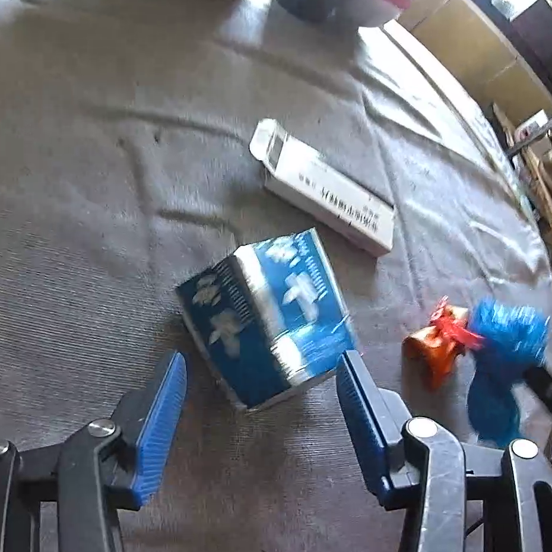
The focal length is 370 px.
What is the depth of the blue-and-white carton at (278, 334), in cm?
15.9
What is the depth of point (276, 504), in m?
0.162
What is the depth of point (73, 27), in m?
0.207
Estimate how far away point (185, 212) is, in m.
0.199
